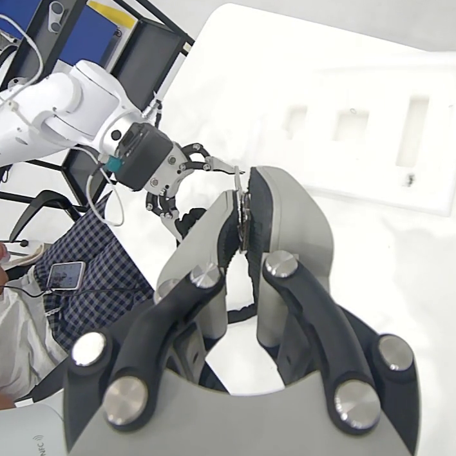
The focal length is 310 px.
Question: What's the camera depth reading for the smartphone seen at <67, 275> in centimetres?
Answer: about 83.0 centimetres

